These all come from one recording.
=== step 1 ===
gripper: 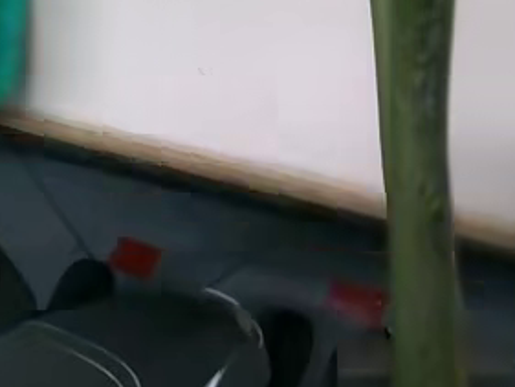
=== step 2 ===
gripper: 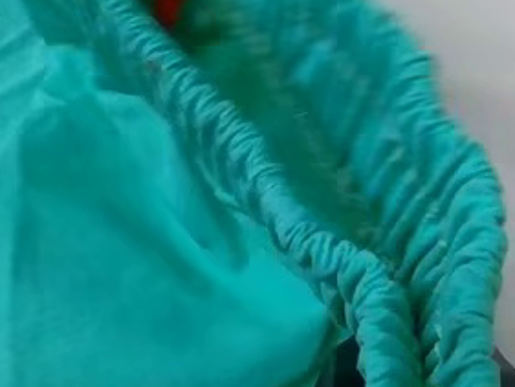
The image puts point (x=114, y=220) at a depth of 119 mm.
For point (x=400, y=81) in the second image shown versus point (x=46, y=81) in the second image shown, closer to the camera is point (x=400, y=81) in the second image shown.
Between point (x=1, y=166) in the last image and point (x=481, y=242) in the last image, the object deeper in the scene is point (x=1, y=166) in the last image.
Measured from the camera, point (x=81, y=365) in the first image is 339 mm away.
